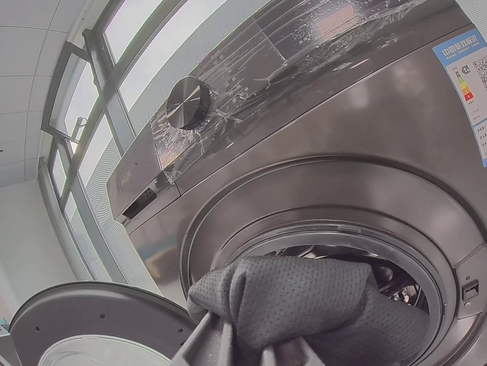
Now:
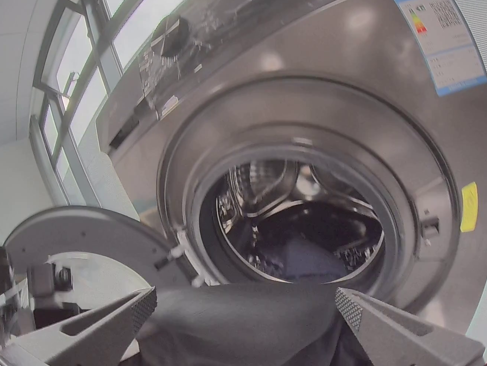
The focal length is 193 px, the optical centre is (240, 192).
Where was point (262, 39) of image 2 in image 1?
[302, 115]
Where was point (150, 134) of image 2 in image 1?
[169, 211]
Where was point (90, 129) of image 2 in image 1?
[98, 173]
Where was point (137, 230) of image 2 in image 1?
[160, 310]
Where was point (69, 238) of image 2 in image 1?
[87, 319]
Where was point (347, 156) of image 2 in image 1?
[395, 239]
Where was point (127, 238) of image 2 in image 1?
[150, 319]
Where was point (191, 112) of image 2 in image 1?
[218, 193]
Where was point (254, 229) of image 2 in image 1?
hidden
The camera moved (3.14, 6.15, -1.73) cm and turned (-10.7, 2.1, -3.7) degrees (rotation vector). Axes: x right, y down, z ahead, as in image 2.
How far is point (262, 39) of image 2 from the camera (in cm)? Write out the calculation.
Match in image 1: (302, 115)
Lens distortion: too large to triangulate
Depth by eye: about 16.1 cm
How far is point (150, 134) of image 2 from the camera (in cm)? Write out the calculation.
Match in image 1: (169, 211)
Lens distortion: too large to triangulate
Depth by eye: about 28.1 cm
